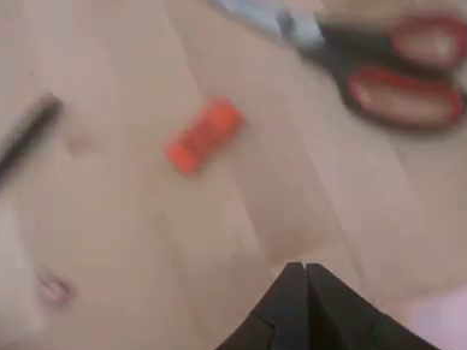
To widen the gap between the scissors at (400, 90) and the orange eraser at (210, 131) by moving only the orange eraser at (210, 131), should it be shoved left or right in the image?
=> Left
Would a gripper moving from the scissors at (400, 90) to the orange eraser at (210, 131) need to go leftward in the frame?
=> Yes
